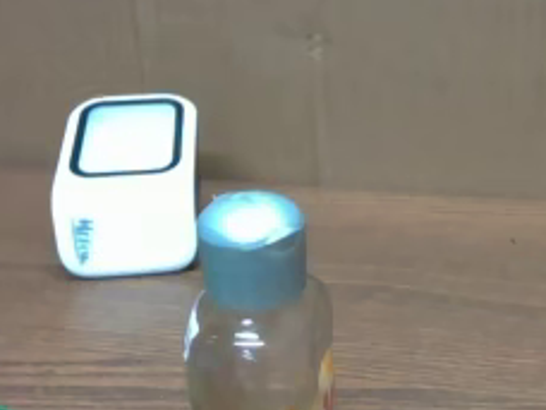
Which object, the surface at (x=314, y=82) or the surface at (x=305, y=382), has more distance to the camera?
That's the surface at (x=314, y=82).

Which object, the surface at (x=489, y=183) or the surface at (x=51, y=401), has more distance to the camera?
That's the surface at (x=489, y=183).

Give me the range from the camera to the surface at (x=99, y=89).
69 cm, roughly.

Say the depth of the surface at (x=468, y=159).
I'd say 61 cm.

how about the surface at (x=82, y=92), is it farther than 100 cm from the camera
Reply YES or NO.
NO

